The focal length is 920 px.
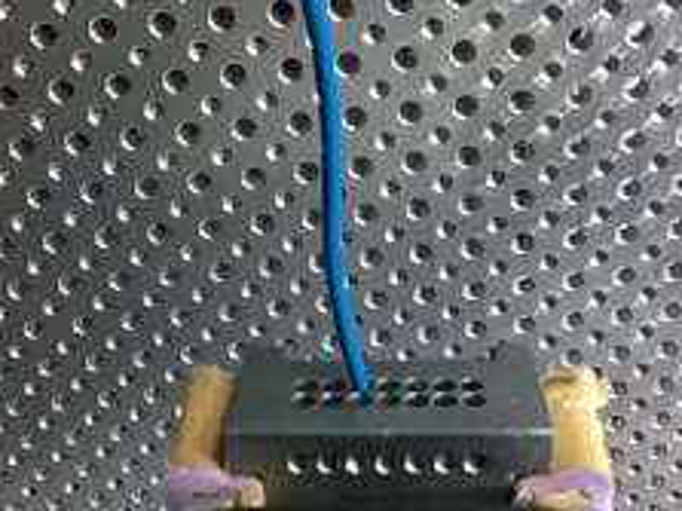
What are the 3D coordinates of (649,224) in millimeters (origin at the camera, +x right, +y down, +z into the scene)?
(120, -12, 352)

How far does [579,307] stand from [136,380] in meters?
0.190

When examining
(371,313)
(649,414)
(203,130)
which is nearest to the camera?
(203,130)

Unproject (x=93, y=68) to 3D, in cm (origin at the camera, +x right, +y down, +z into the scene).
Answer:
(-8.5, -6.4, 32.2)

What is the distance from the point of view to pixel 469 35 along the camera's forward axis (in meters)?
0.313

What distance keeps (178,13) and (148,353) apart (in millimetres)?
148

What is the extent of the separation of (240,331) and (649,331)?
0.172 meters

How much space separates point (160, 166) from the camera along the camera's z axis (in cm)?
34.2

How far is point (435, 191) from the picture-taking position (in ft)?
1.135

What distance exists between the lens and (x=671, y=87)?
1.057ft

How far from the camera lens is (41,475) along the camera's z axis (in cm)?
43.1

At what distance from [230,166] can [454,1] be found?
10.0cm

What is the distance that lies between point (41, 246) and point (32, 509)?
0.149 m

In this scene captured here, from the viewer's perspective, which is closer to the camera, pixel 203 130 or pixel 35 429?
pixel 203 130

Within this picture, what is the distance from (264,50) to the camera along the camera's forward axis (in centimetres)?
32.0

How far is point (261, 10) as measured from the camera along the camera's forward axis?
0.310m

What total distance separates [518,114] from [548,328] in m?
0.098

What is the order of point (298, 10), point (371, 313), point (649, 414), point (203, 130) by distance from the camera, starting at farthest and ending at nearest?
point (649, 414) > point (371, 313) > point (203, 130) > point (298, 10)

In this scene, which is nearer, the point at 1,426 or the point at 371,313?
the point at 371,313

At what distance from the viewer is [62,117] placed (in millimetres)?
332

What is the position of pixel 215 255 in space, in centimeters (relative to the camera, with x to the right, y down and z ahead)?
(-4.9, 0.0, 36.2)

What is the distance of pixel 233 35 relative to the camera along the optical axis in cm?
31.5

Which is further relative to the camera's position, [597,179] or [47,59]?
[597,179]
